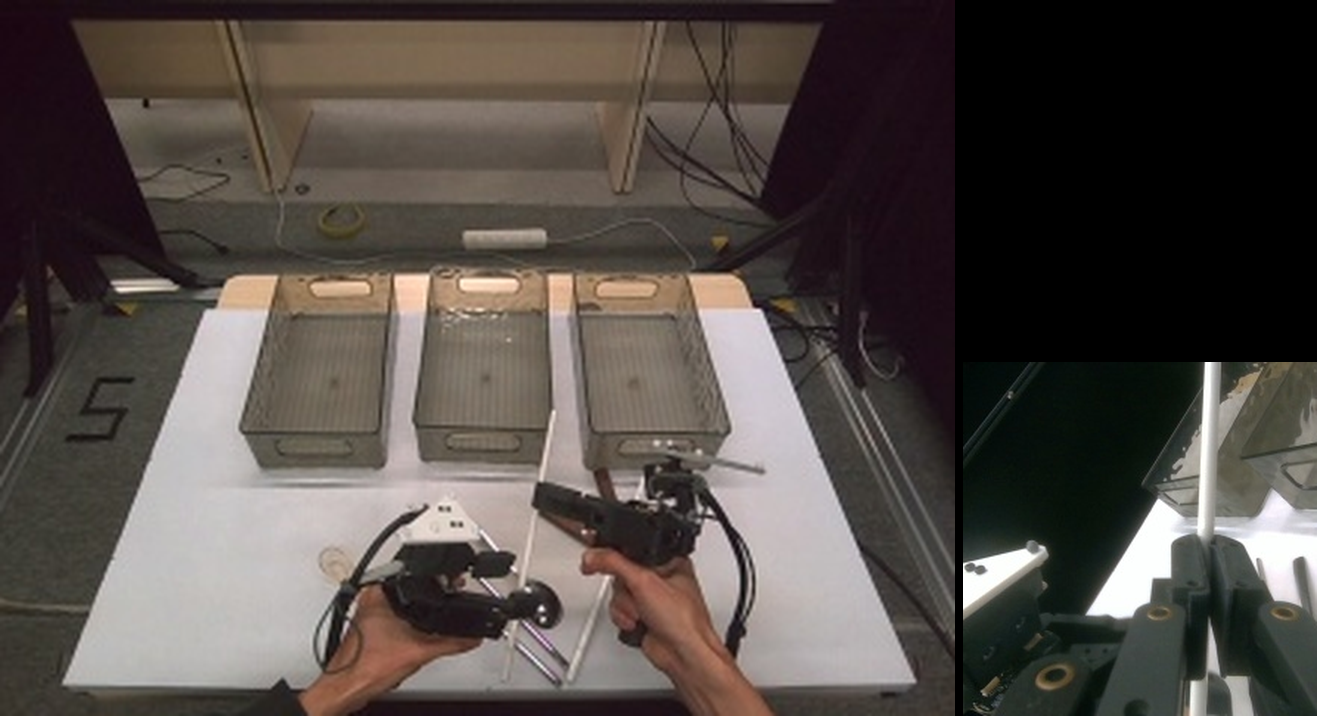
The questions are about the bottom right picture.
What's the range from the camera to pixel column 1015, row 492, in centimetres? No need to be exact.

111

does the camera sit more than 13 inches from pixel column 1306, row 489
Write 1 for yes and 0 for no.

0

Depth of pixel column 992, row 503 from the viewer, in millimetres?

1101

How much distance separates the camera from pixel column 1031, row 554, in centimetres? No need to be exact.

18

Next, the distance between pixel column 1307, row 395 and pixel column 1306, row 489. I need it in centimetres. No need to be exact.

11

